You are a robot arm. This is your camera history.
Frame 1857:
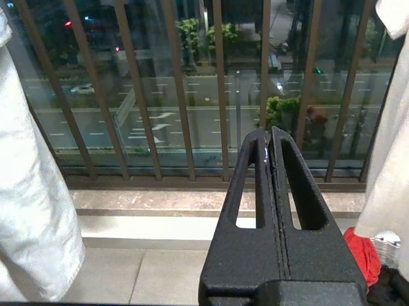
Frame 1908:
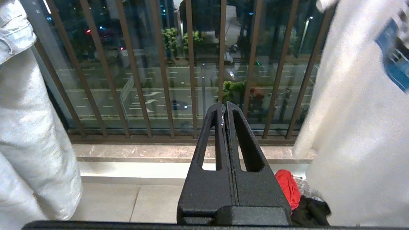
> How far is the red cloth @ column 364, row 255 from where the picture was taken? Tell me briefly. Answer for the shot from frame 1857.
It's 83.2 cm away.
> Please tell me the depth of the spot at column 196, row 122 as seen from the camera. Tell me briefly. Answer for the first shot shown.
About 109.9 cm.
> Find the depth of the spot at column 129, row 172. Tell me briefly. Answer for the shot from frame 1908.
Estimated at 131.0 cm.
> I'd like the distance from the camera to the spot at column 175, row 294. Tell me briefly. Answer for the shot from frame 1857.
About 125.0 cm.
